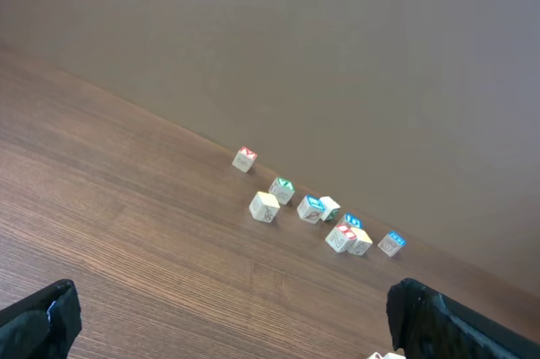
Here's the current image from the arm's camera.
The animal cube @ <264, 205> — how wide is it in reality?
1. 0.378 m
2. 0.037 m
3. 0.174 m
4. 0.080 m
2
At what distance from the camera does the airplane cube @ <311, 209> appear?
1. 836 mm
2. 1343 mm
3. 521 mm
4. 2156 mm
3
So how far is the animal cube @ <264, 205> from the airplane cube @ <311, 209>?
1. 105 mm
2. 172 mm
1
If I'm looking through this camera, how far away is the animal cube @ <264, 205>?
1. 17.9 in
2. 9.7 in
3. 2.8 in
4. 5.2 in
1
